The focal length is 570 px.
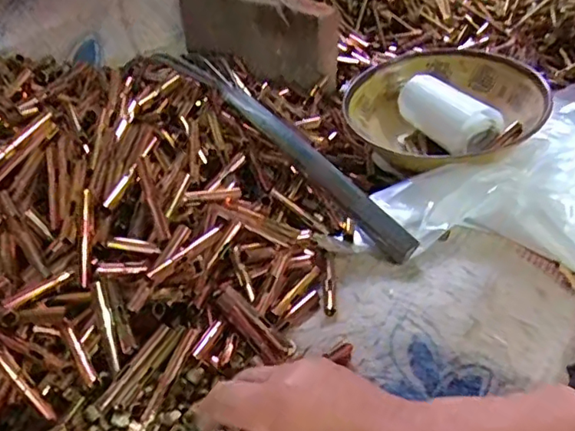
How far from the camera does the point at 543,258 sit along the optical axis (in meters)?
0.494

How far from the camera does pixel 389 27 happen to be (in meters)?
0.855

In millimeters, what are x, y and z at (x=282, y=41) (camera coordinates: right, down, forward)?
(-6, -216, 703)

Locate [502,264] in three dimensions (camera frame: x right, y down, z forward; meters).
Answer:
(0.181, 0.041, 0.476)

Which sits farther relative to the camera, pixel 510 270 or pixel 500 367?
pixel 510 270

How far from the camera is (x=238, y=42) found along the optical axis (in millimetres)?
745

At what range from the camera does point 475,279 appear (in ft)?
1.479

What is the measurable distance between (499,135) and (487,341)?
0.222m

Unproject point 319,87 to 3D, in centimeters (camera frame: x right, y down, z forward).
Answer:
(4.0, -16.0, 70.5)

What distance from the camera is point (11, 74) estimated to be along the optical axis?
1.592ft

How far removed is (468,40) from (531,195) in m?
0.348

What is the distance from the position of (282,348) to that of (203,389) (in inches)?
2.36

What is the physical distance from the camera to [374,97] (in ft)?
2.026

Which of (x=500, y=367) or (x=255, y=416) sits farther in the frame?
(x=500, y=367)

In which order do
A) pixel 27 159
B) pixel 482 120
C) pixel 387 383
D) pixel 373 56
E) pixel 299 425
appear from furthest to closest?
pixel 373 56
pixel 482 120
pixel 27 159
pixel 387 383
pixel 299 425

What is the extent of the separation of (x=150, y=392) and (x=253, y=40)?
499 millimetres

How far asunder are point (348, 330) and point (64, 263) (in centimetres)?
20.8

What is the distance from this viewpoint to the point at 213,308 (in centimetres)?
40.4

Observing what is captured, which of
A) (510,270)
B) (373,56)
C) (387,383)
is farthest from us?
(373,56)

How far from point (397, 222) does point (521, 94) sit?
0.209 metres

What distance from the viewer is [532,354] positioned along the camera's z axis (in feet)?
1.389

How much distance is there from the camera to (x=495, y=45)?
2.475 ft
